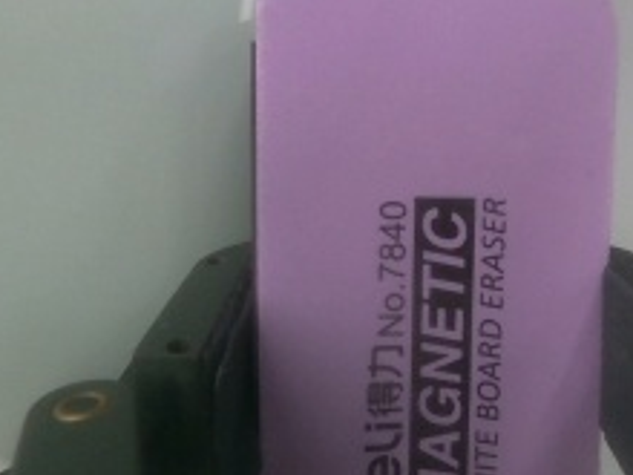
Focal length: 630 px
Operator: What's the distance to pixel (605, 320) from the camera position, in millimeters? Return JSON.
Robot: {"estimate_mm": 79}
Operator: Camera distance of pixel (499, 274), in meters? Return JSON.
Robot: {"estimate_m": 0.078}
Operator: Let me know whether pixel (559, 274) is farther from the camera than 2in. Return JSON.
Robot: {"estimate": true}
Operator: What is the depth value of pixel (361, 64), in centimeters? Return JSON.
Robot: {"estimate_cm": 7.9}
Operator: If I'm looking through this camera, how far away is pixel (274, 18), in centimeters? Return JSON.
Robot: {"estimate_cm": 7.9}
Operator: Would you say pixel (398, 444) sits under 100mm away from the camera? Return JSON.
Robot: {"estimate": true}
